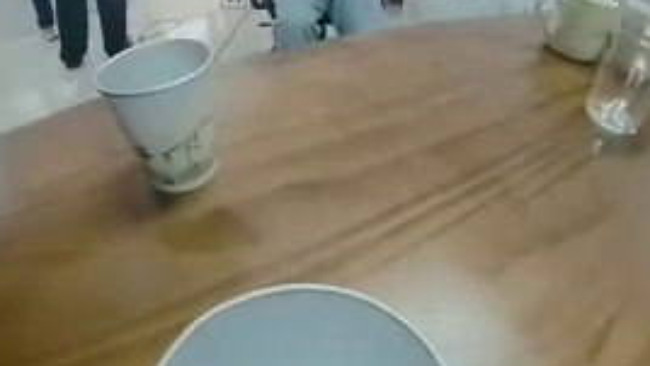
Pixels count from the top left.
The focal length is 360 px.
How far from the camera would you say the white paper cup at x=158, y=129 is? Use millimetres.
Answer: Approx. 207 millimetres
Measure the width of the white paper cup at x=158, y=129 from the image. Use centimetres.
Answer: Approx. 5.7 centimetres
